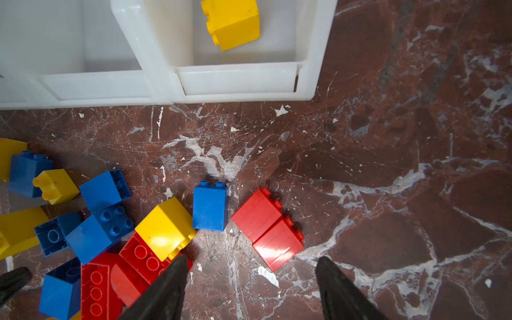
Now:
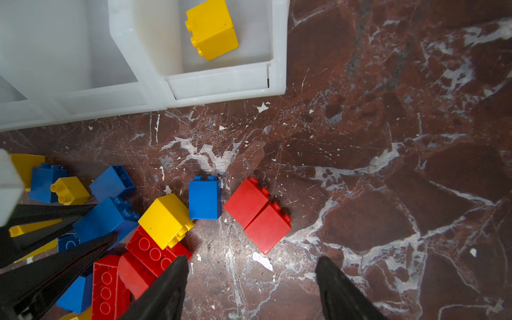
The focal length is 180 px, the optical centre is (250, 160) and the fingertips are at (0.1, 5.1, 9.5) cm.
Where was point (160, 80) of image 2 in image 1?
[169, 72]
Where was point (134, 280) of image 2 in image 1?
[127, 290]
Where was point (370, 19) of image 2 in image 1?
[411, 22]
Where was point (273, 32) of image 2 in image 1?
[312, 30]
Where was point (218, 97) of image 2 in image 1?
[235, 96]
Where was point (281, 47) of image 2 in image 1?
[318, 48]
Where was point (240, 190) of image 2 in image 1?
[251, 201]
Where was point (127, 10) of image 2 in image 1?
out of view
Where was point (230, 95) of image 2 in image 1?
[248, 95]
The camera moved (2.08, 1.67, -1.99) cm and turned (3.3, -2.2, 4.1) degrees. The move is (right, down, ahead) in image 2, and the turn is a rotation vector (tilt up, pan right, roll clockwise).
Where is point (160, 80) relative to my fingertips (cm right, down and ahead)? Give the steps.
In image 1: (169, 72)
Lens distortion: small
Without the rotation = (169, 72) rotated by (-3.3, 2.2, -4.1) degrees = (174, 91)
Disparity in x = 174 - 160 = 14 px
Pixels from centre = 174 - 250 = -76 px
Depth = (focal length × move right - pixels from centre × move ahead) / disparity = (180 × 2.08 - (-76) × (-1.99)) / 14 = (374.4 - 151.24) / 14 = 223.16 / 14 = 15.9 cm
Right of the camera ≈ -7.9 cm
Down from the camera ≈ -6.5 cm
From the fingertips = (right, down, depth) - fingertips = (-7.9, -6.5, 15.9) - (0.1, 5.1, 9.5) = (-8.0, -11.6, 6.4) cm
Between the fingers? no
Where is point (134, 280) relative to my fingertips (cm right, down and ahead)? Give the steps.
In image 1: (127, 290)
Lens distortion: small
Without the rotation = (127, 290) rotated by (-3.3, 2.2, -4.1) degrees = (142, 312)
Disparity in y = 312 - 280 = 32 px
Pixels from centre = 312 - 160 = 152 px
Depth = (focal length × move down - pixels from centre × move ahead) / disparity = (180 × 1.67 - 152 × (-1.99)) / 32 = (300.6 - (-302.48)) / 32 = 603.08 / 32 = 18.8 cm
Right of the camera ≈ -12.1 cm
Down from the camera ≈ 11.7 cm
From the fingertips = (right, down, depth) - fingertips = (-12.1, 11.7, 18.8) - (0.1, 5.1, 9.5) = (-12.2, 6.6, 9.3) cm
Between the fingers? no
